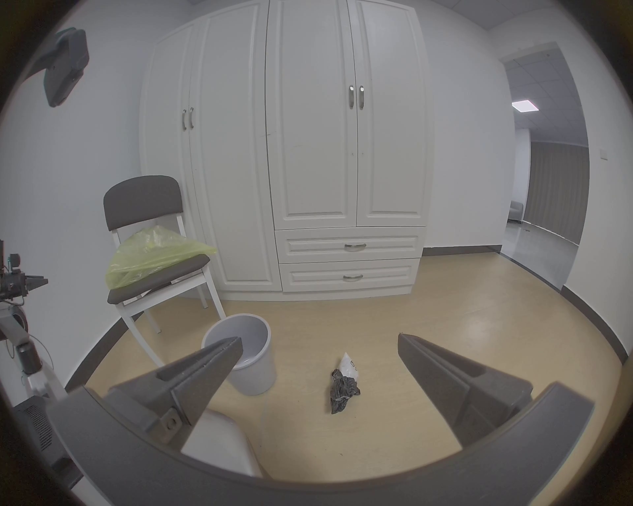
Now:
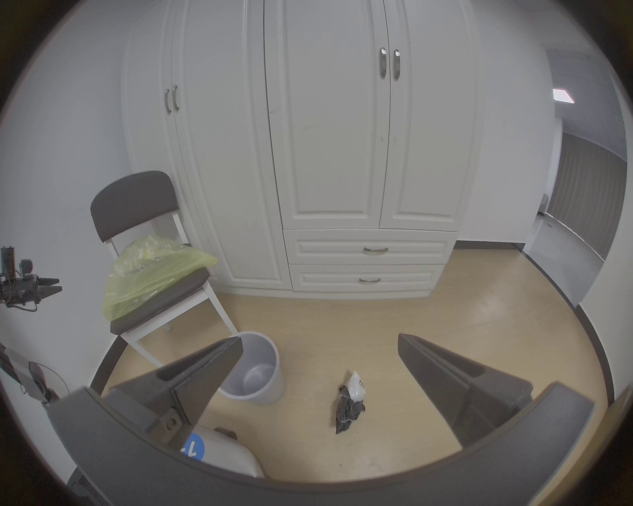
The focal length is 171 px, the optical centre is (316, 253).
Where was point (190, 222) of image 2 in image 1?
[191, 225]
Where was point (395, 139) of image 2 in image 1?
[362, 153]
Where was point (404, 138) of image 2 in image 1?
[369, 152]
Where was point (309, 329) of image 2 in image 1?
[299, 325]
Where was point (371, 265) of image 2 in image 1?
[353, 262]
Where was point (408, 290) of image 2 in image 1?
[390, 286]
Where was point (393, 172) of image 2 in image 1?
[363, 178]
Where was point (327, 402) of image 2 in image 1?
[321, 388]
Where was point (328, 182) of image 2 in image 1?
[312, 188]
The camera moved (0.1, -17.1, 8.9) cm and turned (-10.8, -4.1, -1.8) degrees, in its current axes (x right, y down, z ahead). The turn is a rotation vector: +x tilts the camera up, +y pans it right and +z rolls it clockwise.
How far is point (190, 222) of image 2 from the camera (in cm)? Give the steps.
Match in image 1: (191, 225)
Lens distortion: too large to triangulate
Estimated depth ≈ 70.8 cm
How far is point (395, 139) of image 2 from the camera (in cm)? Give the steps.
Match in image 1: (362, 153)
Lens distortion: too large to triangulate
Estimated depth ≈ 47.9 cm
